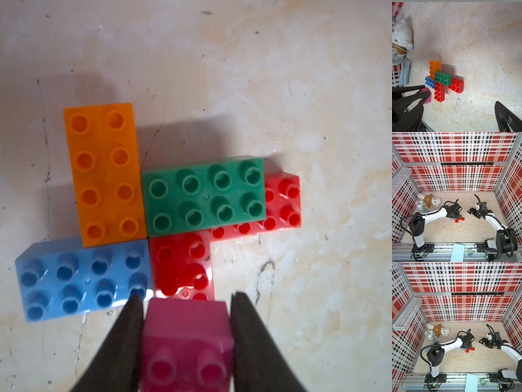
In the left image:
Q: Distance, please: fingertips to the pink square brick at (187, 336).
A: 1.6 centimetres
